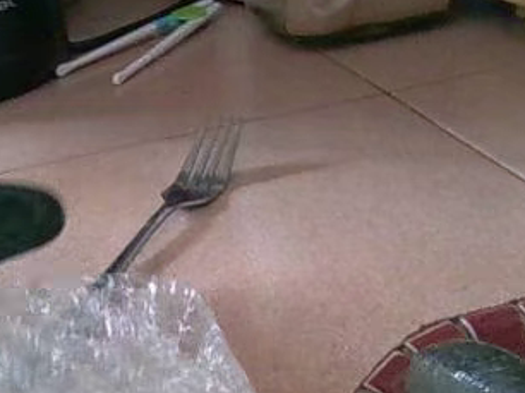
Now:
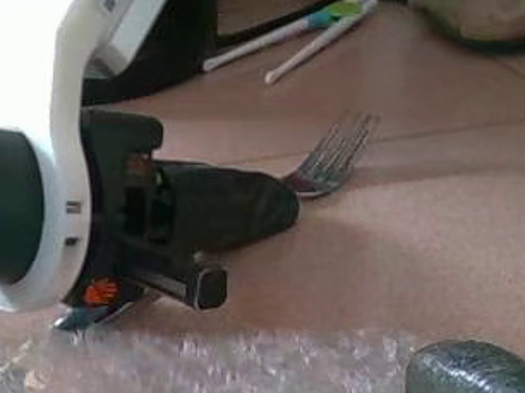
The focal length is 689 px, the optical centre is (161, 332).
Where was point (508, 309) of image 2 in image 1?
[312, 266]
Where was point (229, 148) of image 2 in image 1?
[78, 146]
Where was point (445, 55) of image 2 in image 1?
[279, 51]
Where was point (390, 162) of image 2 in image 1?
[222, 148]
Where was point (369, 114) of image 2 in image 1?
[208, 107]
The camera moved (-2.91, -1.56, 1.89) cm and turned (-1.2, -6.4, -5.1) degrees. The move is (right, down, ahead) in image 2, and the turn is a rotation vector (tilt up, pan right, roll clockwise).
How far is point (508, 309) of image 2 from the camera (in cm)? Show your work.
In image 1: (312, 266)
Lens distortion: small
Without the rotation = (312, 266) rotated by (1.2, 6.4, 5.1) degrees = (402, 267)
Parallax in x = 402 - 508 = -106 px
Pixels from centre = 402 - 161 = 241 px
Depth = (focal length * move right - pixels from centre * move ahead) / parallax = (689 * (-2.91) - 241 * 1.89) / (-106) = (-2004.99 - 455.49) / (-106) = -2460.48 / (-106) = 23.2 cm
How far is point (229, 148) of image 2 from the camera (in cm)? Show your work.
In image 1: (78, 146)
Lens distortion: small
Without the rotation = (78, 146) rotated by (1.2, 6.4, 5.1) degrees = (172, 128)
Parallax in x = 172 - 229 = -57 px
Pixels from centre = 172 - 161 = 11 px
Depth = (focal length * move right - pixels from centre * move ahead) / parallax = (689 * (-2.91) - 11 * 1.89) / (-57) = (-2004.99 - 20.79) / (-57) = -2025.78 / (-57) = 35.5 cm
